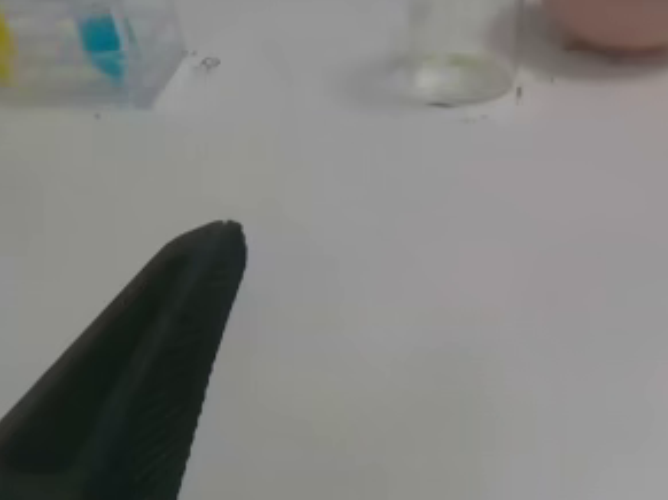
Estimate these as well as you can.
> What is the distance between the camera and the spot at pixel (106, 79), in m? Roughly is fine. Answer in JSON.
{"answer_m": 0.51}
> What is the distance between the camera and the spot at pixel (604, 200), in m? Roughly is fine. Answer in JSON.
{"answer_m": 0.38}
> What is the distance between the camera and the spot at pixel (664, 336), in m? Roughly is fine. Answer in JSON.
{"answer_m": 0.30}
> What is the distance between the camera and the spot at pixel (267, 147), in m? Roughly is fine. Answer in JSON.
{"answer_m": 0.45}
> What is the distance between the camera and the spot at pixel (616, 349), in m? Roughly is fine. Answer in JSON.
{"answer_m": 0.30}
